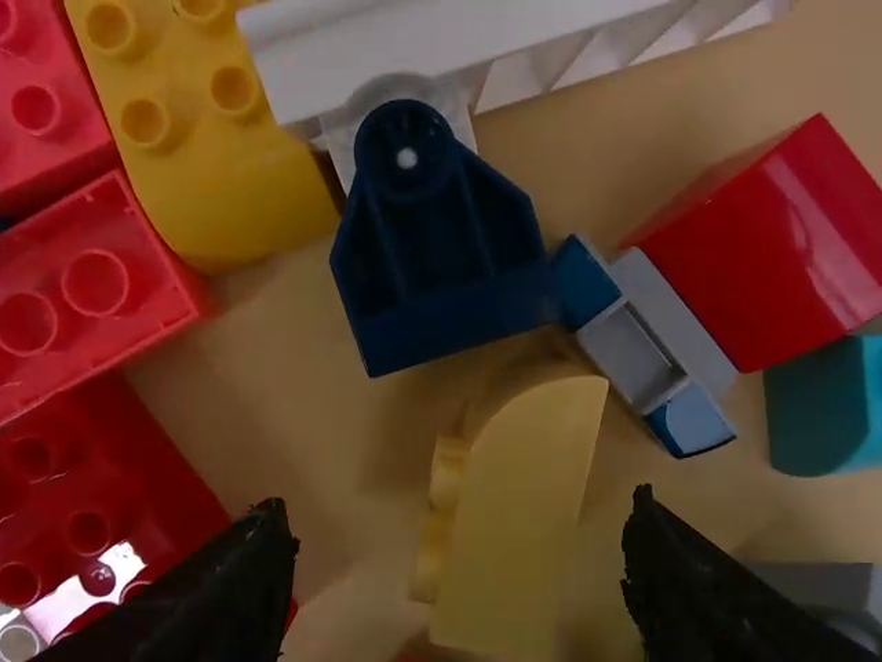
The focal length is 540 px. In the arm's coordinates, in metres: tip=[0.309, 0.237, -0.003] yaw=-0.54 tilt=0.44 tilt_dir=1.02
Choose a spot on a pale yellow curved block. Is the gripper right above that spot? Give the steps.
Pale yellow curved block: pixel (518, 517)
Going straight down, the gripper lands at: (455, 531)
Gap right in the image ≈ 0.010 m
Gap up in the image ≈ 0.006 m
Image right, in the arm's axes = (cos(yaw), sin(yaw)) = (cos(-0.54), sin(-0.54)) = (0.858, -0.514)
Image up, in the arm's axes = (-sin(yaw), cos(yaw)) = (0.514, 0.858)
Move = gap right × image right + gap up × image up = 0.010 × (0.858, -0.514) + 0.006 × (0.514, 0.858) = (0.012, 0.000) m
New position = tip + move = (0.309, 0.237) + (0.012, 0.000) = (0.321, 0.237) m
Distance to move = √(0.012² + 0.000²) = 0.012 m
Lined up (within 0.02 m)? 0.012 < 0.02, so yes
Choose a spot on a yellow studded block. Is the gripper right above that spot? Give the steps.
Yellow studded block: pixel (206, 153)
Going straight down, the gripper lands at: (455, 531)
Gap right in the image ≈ -0.043 m
Gap up in the image ≈ 0.066 m
Image right, in the arm's axes = (cos(yaw), sin(yaw)) = (cos(-0.54), sin(-0.54)) = (0.858, -0.514)
Image up, in the arm's axes = (-sin(yaw), cos(yaw)) = (0.514, 0.858)
Move = gap right × image right + gap up × image up = -0.043 × (0.858, -0.514) + 0.066 × (0.514, 0.858) = (-0.003, 0.079) m
New position = tip + move = (0.309, 0.237) + (-0.003, 0.079) = (0.306, 0.316) m
Distance to move = √((-0.003)² + 0.079²) = 0.079 m
Lined up (within 0.02 m)? 0.079 ≥ 0.02, so no
